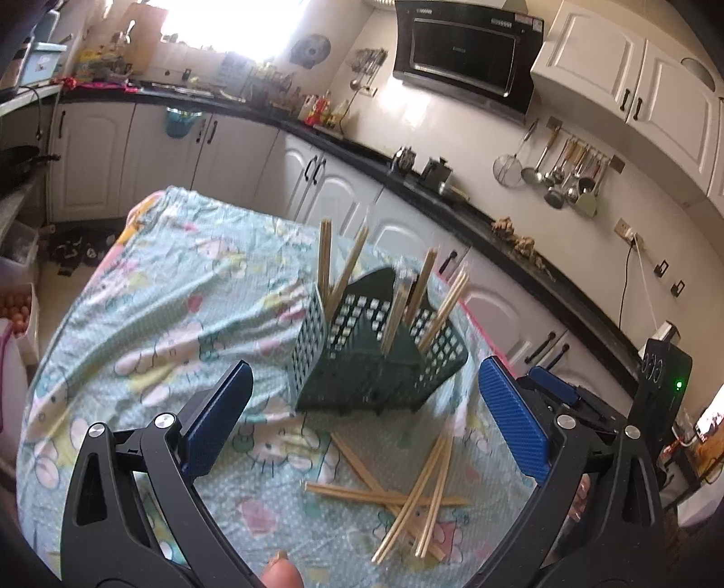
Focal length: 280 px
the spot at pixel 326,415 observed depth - 28.4cm
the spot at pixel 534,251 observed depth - 107.0cm
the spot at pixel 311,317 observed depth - 26.4cm
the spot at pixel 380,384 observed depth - 28.7cm
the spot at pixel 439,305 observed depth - 63.4cm
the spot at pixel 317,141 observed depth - 114.0cm
